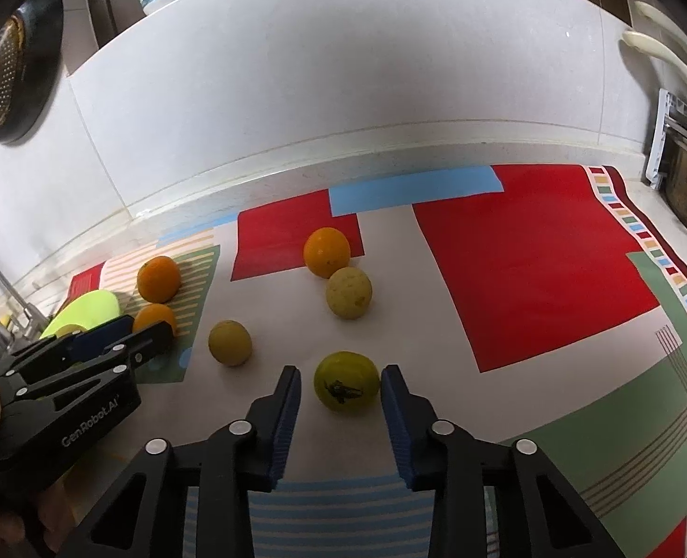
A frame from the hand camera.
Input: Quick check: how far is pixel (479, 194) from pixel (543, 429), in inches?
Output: About 7.5 in.
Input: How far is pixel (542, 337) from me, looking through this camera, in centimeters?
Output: It's about 13.2 cm away.
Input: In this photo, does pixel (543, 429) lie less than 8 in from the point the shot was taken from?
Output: Yes
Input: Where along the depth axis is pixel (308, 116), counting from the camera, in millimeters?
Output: Its depth is about 229 mm.
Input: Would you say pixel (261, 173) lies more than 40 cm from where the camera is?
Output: No
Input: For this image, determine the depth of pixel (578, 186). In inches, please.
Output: The camera is 8.3 in from pixel (578, 186).
